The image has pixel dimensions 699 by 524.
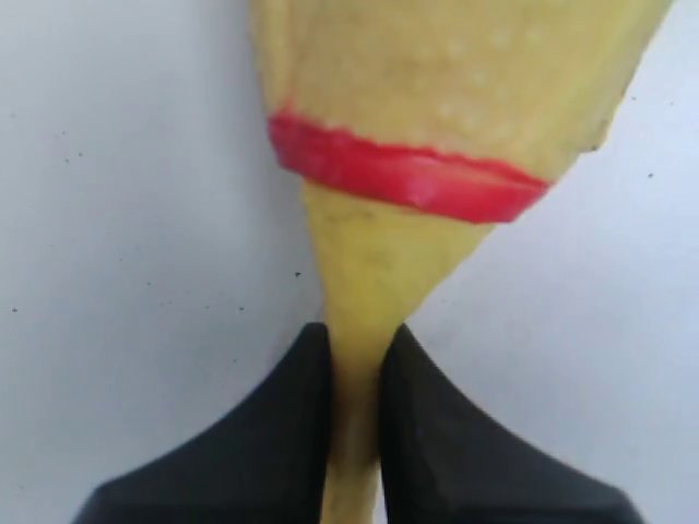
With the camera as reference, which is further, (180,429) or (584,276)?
(180,429)

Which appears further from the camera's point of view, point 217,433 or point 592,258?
point 592,258

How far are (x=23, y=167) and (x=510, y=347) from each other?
149 mm

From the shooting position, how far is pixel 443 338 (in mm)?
149

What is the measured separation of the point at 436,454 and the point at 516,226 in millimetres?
85

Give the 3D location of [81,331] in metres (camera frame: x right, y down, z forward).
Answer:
(-0.083, 0.028, 0.169)

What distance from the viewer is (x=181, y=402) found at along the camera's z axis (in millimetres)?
168

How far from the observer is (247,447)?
0.07m

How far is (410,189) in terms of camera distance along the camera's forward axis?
0.300 feet

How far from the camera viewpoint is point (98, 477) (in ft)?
0.59

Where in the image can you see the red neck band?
[406,171]

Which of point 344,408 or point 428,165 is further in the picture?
point 344,408

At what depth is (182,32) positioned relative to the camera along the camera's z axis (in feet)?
0.47

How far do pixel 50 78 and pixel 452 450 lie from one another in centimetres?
14.7

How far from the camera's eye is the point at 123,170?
154 millimetres

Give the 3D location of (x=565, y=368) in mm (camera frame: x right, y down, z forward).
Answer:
(59, 35, 146)

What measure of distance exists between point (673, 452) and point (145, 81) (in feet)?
0.57

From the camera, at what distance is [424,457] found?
6.5 centimetres
